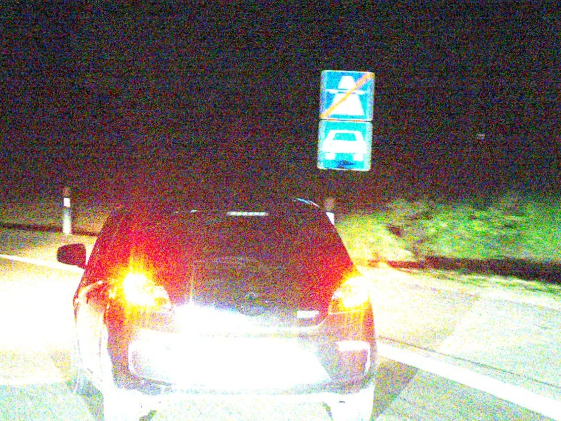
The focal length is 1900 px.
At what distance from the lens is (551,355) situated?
53.1 ft

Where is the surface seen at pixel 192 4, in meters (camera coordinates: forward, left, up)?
(42.37, 1.95, 4.55)

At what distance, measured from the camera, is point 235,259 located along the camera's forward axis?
10.4 metres

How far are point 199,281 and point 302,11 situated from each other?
3207cm

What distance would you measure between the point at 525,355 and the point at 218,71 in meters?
25.5

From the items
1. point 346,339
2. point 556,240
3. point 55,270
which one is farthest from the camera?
point 556,240

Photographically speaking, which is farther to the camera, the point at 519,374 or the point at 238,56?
the point at 238,56

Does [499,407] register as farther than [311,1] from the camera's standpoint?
No

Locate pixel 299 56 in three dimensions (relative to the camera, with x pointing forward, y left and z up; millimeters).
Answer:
(43787, -435, 3505)

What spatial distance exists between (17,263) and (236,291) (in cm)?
2135

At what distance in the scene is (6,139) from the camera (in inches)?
3007

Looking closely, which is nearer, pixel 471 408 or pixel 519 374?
pixel 471 408

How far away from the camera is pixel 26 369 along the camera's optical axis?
52.5ft

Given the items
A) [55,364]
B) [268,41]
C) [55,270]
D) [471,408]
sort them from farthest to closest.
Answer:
[268,41] → [55,270] → [55,364] → [471,408]

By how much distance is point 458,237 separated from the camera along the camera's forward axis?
37.5 metres

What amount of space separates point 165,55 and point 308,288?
31.3 m

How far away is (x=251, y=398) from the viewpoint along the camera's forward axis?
10149 mm

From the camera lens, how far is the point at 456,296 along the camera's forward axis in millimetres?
23007

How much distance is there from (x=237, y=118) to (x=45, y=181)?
66.5 feet

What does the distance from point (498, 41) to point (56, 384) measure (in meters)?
21.1

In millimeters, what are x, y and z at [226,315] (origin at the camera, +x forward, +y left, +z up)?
(10192, 293, -558)

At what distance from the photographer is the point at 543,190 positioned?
1624 inches

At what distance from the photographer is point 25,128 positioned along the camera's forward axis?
79.6m
